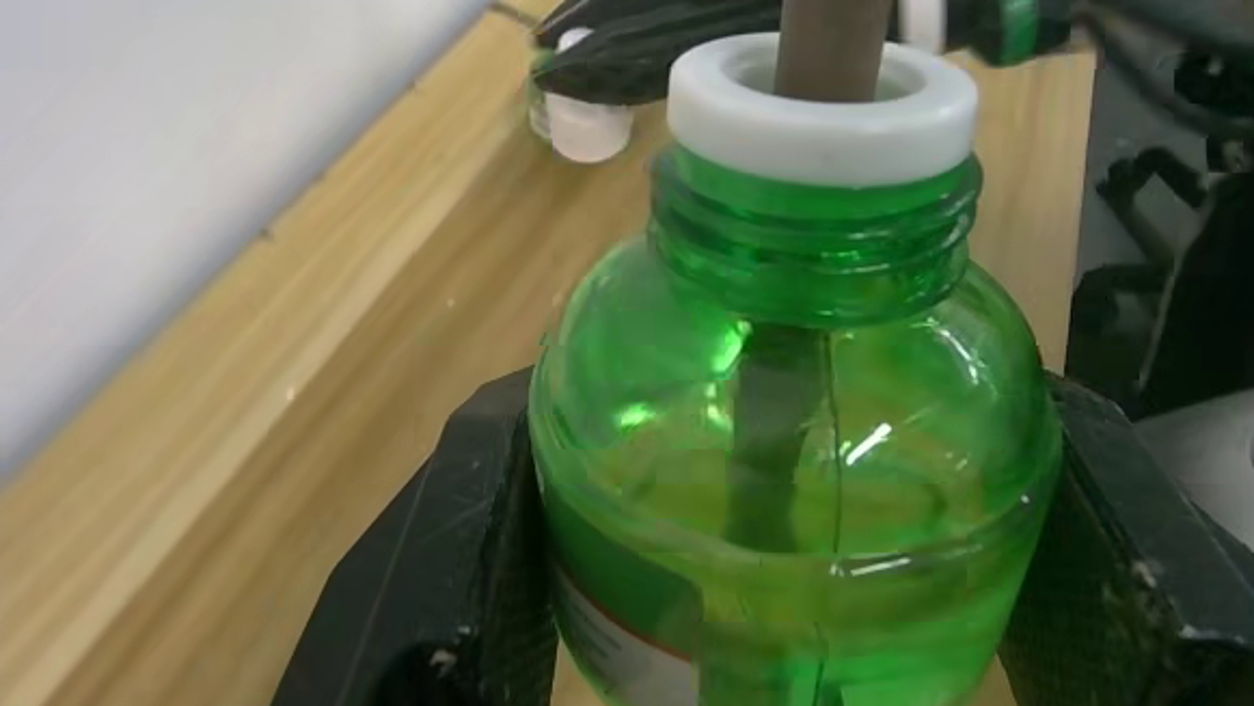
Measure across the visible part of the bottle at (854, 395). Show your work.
Physical size ≈ 4.2 cm
Edges: (534, 441), (1040, 369)
Size in pixels = √((1040 − 534)² + (441 − 369)²) = 511 px
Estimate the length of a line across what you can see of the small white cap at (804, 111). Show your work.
Physical size ≈ 2.2 cm
Edges: (670, 99), (973, 126)
Size in pixels = √((973 − 670)² + (126 − 99)²) = 304 px
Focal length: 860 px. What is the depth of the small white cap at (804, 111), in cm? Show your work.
Depth = focal length × physical size ÷ size in pixels = 860 × 2.2 ÷ 304 = 6.2 cm
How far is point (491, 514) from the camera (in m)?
0.07
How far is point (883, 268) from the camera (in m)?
0.06
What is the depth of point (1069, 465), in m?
0.07
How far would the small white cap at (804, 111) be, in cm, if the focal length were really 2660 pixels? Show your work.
Depth = focal length × physical size ÷ size in pixels = 2660 × 2.2 ÷ 304 = 19.3 cm
